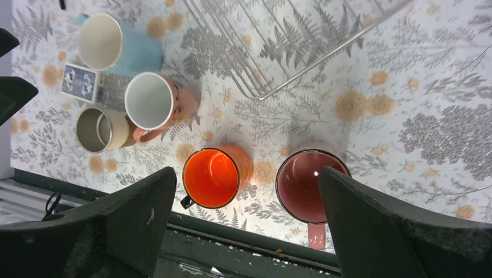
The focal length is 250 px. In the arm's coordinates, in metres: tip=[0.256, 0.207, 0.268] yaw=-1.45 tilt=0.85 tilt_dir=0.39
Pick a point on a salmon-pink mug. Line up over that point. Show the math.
Salmon-pink mug: pixel (299, 207)
Going straight down, the gripper lands at: (296, 143)
Gap right in the image ≈ 0.014 m
Gap up in the image ≈ -0.075 m
Image right, in the arm's axes = (cos(yaw), sin(yaw)) = (cos(-1.45), sin(-1.45)) = (0.121, -0.993)
Image up, in the arm's axes = (-sin(yaw), cos(yaw)) = (0.993, 0.121)
Move = gap right × image right + gap up × image up = 0.014 × (0.121, -0.993) + (-0.075) × (0.993, 0.121) = (-0.073, -0.023) m
New position = tip + move = (0.256, 0.207) + (-0.073, -0.023) = (0.183, 0.184) m
Distance to move = √((-0.073)² + (-0.023)²) = 0.077 m
Lined up before moving (within 0.02 m)? 0.077 ≥ 0.02, so no
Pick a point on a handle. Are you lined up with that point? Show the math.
Handle: pixel (317, 231)
Going straight down, the gripper lands at: (296, 143)
Gap right in the image ≈ 0.036 m
Gap up in the image ≈ -0.099 m
Image right, in the arm's axes = (cos(yaw), sin(yaw)) = (cos(-1.45), sin(-1.45)) = (0.121, -0.993)
Image up, in the arm's axes = (-sin(yaw), cos(yaw)) = (0.993, 0.121)
Move = gap right × image right + gap up × image up = 0.036 × (0.121, -0.993) + (-0.099) × (0.993, 0.121) = (-0.094, -0.048) m
New position = tip + move = (0.256, 0.207) + (-0.094, -0.048) = (0.162, 0.159) m
Distance to move = √((-0.094)² + (-0.048)²) = 0.106 m
Lined up (within 0.02 m)? 0.106 ≥ 0.02, so no
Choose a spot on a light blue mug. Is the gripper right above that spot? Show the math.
Light blue mug: pixel (129, 57)
Going straight down, the gripper lands at: (296, 143)
Gap right in the image ≈ -0.236 m
Gap up in the image ≈ 0.129 m
Image right, in the arm's axes = (cos(yaw), sin(yaw)) = (cos(-1.45), sin(-1.45)) = (0.121, -0.993)
Image up, in the arm's axes = (-sin(yaw), cos(yaw)) = (0.993, 0.121)
Move = gap right × image right + gap up × image up = -0.236 × (0.121, -0.993) + 0.129 × (0.993, 0.121) = (0.100, 0.250) m
New position = tip + move = (0.256, 0.207) + (0.100, 0.250) = (0.356, 0.457) m
Distance to move = √(0.100² + 0.250²) = 0.269 m
Lined up (within 0.02 m)? 0.269 ≥ 0.02, so no
